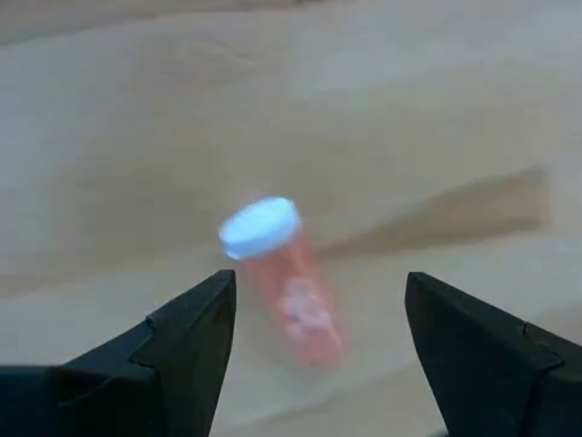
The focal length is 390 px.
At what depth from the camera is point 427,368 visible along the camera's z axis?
9.3cm

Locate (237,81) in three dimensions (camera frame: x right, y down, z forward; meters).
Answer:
(-0.019, -0.047, 0.137)

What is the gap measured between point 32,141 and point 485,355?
5.55 inches

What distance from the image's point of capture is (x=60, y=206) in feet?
0.442

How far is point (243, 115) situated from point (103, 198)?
0.187 feet

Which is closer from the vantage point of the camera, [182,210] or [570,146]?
[182,210]

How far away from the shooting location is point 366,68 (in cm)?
14.7

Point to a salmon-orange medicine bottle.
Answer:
(296, 291)

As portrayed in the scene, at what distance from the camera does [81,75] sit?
0.125m

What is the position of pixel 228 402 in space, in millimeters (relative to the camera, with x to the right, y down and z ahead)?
(-28, 83, 175)

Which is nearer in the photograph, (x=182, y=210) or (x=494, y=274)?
(x=182, y=210)

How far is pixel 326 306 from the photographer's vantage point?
173 mm

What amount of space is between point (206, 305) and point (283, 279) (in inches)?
3.29

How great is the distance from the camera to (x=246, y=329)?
16.6 centimetres

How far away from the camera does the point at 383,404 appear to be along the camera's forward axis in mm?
200

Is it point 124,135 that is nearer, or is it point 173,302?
point 173,302

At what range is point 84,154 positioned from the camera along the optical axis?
0.132 metres

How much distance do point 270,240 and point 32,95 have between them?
9.0 centimetres
